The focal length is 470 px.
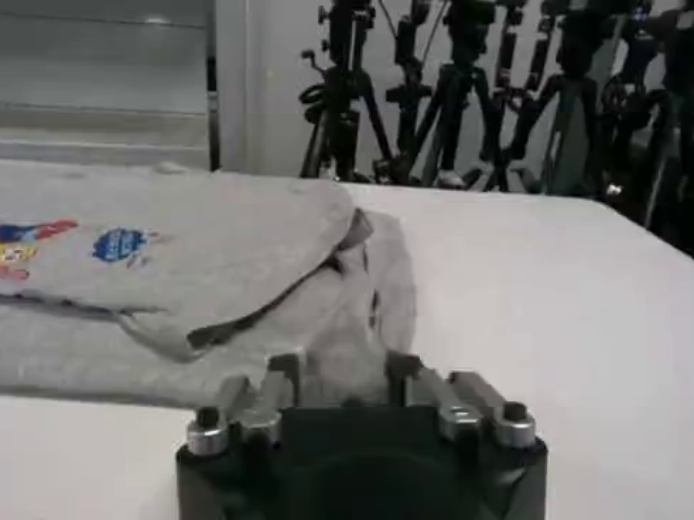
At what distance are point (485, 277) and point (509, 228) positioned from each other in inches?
4.57

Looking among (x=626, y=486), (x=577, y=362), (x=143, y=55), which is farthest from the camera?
(x=143, y=55)

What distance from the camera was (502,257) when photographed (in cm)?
37.7

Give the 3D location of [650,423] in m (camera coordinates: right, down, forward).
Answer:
(0.142, 0.076, 0.218)

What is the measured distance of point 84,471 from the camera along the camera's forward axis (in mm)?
168

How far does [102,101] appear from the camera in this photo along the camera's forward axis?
1.168m

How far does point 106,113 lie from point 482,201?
998mm

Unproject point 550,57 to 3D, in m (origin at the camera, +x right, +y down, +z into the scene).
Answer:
(0.514, -0.512, 1.199)

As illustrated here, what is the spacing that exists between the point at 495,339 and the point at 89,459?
0.690 ft

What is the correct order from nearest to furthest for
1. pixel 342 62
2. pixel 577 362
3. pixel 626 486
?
1. pixel 626 486
2. pixel 577 362
3. pixel 342 62

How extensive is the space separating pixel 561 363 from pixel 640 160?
107.4 centimetres

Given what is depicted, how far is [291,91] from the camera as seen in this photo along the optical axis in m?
1.366

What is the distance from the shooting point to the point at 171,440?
0.184 m

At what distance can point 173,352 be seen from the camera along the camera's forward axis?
0.227 meters

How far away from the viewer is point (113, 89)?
3.810ft

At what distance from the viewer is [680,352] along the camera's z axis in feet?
0.898

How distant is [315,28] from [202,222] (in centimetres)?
111.4

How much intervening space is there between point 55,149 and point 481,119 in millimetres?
928

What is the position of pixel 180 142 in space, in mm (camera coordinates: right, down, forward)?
(-332, -234, 923)

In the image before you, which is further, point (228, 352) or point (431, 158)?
point (431, 158)

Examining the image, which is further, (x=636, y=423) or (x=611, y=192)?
(x=611, y=192)

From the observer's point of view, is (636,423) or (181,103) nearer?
(636,423)

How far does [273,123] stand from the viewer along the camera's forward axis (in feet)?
4.606
